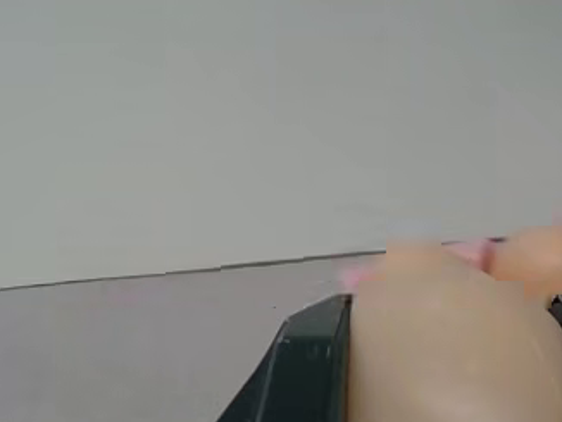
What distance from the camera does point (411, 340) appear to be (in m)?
0.086

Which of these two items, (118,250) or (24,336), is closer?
(24,336)

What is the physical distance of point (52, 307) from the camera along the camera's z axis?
0.790 feet

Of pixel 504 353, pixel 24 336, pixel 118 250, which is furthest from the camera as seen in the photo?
pixel 118 250

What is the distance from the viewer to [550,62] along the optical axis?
1.517 ft

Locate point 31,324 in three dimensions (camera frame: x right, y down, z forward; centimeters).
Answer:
(-8.1, 3.8, 23.3)

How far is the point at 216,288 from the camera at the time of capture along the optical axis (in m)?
0.252

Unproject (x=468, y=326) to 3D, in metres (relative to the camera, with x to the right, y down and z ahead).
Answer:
(0.024, 0.015, 0.085)

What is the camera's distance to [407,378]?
0.081 m

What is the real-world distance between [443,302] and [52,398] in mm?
154

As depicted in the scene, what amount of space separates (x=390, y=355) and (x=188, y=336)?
0.510ft

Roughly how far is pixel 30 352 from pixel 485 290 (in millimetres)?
172

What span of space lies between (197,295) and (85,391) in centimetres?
5.4

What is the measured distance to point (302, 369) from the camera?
0.076 metres

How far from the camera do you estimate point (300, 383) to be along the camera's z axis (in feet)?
0.241

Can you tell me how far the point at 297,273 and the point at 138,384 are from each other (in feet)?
0.250

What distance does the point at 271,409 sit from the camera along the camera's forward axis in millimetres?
70

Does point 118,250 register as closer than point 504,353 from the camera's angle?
No

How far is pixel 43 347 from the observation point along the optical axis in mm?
225

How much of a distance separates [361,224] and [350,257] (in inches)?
0.88

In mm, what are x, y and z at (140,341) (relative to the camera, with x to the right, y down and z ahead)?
(-46, 43, 229)

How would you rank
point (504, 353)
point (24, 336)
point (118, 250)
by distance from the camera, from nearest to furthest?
point (504, 353), point (24, 336), point (118, 250)
